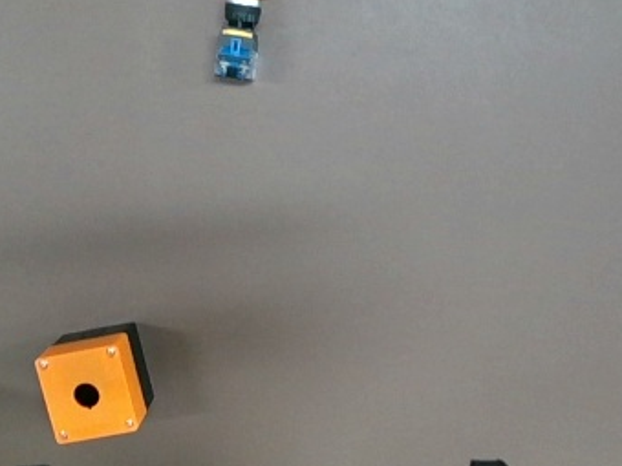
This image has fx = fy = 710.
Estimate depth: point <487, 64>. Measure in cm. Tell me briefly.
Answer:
The camera is separated from point <487, 64> by 59.9 cm.
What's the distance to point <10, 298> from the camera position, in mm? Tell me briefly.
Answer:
Along the camera's viewing axis, point <10, 298> is 644 mm out.
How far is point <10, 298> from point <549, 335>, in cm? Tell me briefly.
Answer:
Between point <10, 298> and point <549, 335>, the distance is 49.2 cm.
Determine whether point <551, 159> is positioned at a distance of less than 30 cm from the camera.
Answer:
no
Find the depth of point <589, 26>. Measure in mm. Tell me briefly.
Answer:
In this image, the depth of point <589, 26> is roughly 591 mm.
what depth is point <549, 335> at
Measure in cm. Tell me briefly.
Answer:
The distance from the camera to point <549, 335> is 64.4 cm.
